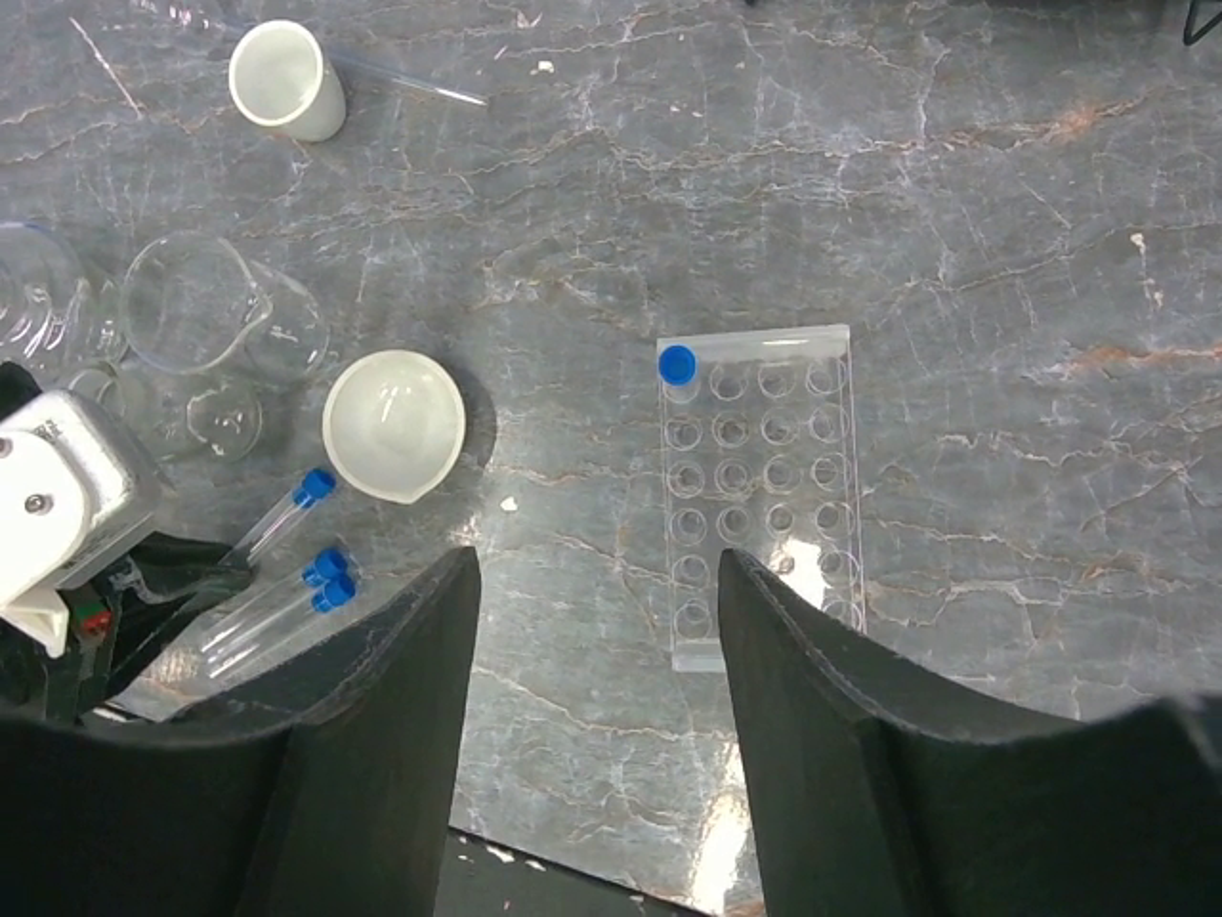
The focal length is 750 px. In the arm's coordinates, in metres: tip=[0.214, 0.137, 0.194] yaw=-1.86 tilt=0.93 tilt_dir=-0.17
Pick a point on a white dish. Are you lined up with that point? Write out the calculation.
White dish: at (392, 415)
Spot straight below the gripper: (670, 530)
Gap right in the image ≈ -0.122 m
Gap up in the image ≈ 0.052 m
Image right, in the arm's axes = (cos(yaw), sin(yaw)) = (cos(-1.86), sin(-1.86)) = (-0.285, -0.958)
Image up, in the arm's axes = (-sin(yaw), cos(yaw)) = (0.958, -0.285)
Move = gap right * image right + gap up * image up = -0.122 * (-0.285, -0.958) + 0.052 * (0.958, -0.285) = (0.085, 0.102) m
New position = tip + move = (0.214, 0.137) + (0.085, 0.102) = (0.299, 0.239) m
Distance to move = sqrt(0.085^2 + 0.102^2) = 0.133 m
Lined up (within 0.02 m)? 0.133 >= 0.02, so no
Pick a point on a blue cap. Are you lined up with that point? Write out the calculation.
Blue cap: at (676, 362)
Spot straight below the gripper: (670, 530)
Gap right in the image ≈ 0.010 m
Gap up in the image ≈ 0.057 m
Image right, in the arm's axes = (cos(yaw), sin(yaw)) = (cos(-1.86), sin(-1.86)) = (-0.285, -0.958)
Image up, in the arm's axes = (-sin(yaw), cos(yaw)) = (0.958, -0.285)
Move = gap right * image right + gap up * image up = 0.010 * (-0.285, -0.958) + 0.057 * (0.958, -0.285) = (0.052, -0.026) m
New position = tip + move = (0.214, 0.137) + (0.052, -0.026) = (0.266, 0.111) m
Distance to move = sqrt(0.052^2 + (-0.026)^2) = 0.058 m
Lined up (within 0.02 m)? 0.058 >= 0.02, so no
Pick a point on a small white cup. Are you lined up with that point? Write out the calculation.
Small white cup: at (287, 86)
Spot straight below the gripper: (670, 530)
Gap right in the image ≈ -0.169 m
Gap up in the image ≈ 0.202 m
Image right, in the arm's axes = (cos(yaw), sin(yaw)) = (cos(-1.86), sin(-1.86)) = (-0.285, -0.958)
Image up, in the arm's axes = (-sin(yaw), cos(yaw)) = (0.958, -0.285)
Move = gap right * image right + gap up * image up = -0.169 * (-0.285, -0.958) + 0.202 * (0.958, -0.285) = (0.242, 0.104) m
New position = tip + move = (0.214, 0.137) + (0.242, 0.104) = (0.456, 0.241) m
Distance to move = sqrt(0.242^2 + 0.104^2) = 0.263 m
Lined up (within 0.02 m)? 0.263 >= 0.02, so no
